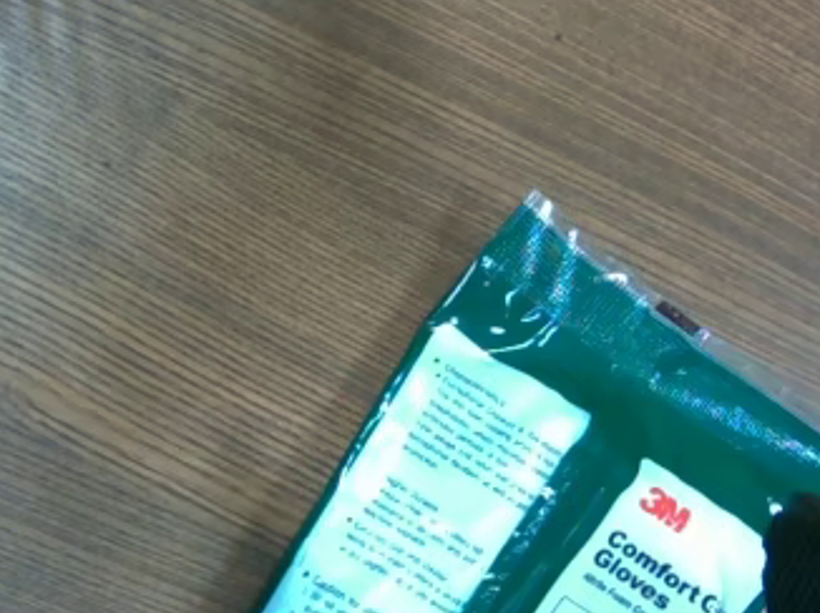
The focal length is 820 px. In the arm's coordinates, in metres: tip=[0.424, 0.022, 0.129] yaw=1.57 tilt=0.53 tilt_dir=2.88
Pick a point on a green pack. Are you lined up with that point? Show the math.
Green pack: at (521, 571)
Where the gripper would land: (264, 403)
Error right in the picture ≈ 0.074 m
Error up in the picture ≈ -0.048 m
Picture right, in the arm's axes = (cos(yaw), sin(yaw)) = (cos(1.57), sin(1.57)) = (0.001, 1.000)
Picture up, in the arm's axes = (-sin(yaw), cos(yaw)) = (-1.000, 0.001)
Move = error right × picture right + error up × picture up = 0.074 × (0.001, 1.000) + (-0.048) × (-1.000, 0.001) = (0.048, 0.074) m
Goal = tip + move = (0.424, 0.022) + (0.048, 0.074) = (0.472, 0.096) m
Length of the move = √(0.048² + 0.074²) = 0.088 m
Lined up (within 0.02 m)? 0.088 ≥ 0.02, so no
